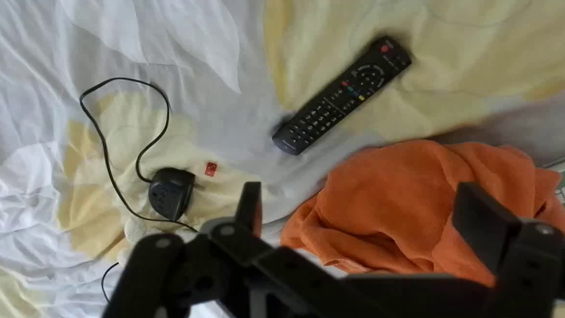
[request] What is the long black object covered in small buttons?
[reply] A remote control
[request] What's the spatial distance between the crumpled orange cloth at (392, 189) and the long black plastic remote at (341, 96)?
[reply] 135 millimeters
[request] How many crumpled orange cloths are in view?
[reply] There is one crumpled orange cloth.
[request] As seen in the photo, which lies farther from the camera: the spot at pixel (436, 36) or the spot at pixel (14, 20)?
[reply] the spot at pixel (14, 20)
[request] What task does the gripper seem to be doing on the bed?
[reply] Possibly picking up the orange cloth
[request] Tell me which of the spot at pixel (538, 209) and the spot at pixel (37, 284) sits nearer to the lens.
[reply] the spot at pixel (538, 209)
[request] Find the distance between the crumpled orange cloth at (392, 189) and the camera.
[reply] 446 millimeters
